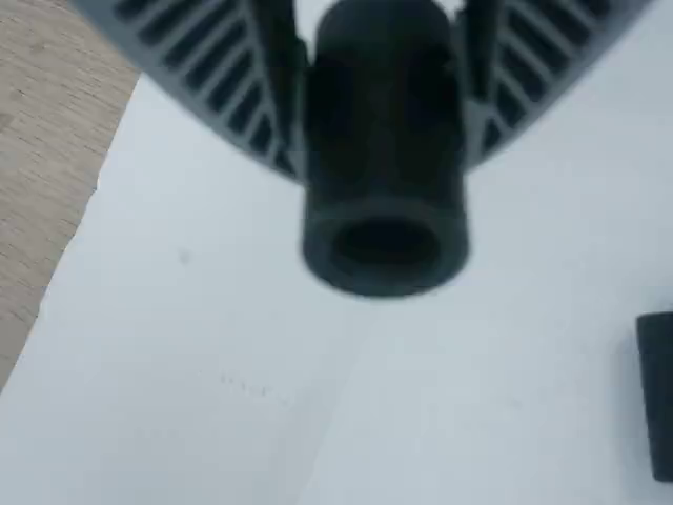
Range to point (126, 431)? (in centimetres) Roughly is fine. Number only.
=> 23
In this photo, does point (97, 323) lie less than 10 cm from the point the shot was taken from?
=> No.
Straight-line distance, point (97, 323) to point (126, 431)? (in centimetres) Roughly is fine. Number only.
=> 5
Between point (115, 431) and point (375, 310), what's the distance? (in centimetres) Roughly is fine. Number only.
=> 14
Does point (107, 305) lie beyond 10 cm of the camera?
=> Yes.
How far from point (137, 428) is point (107, 305)? (in centimetres) Roughly is fine. Number only.
=> 6
Find the depth of point (115, 431). (in centimetres) Roughly is fine. Number only.
=> 22
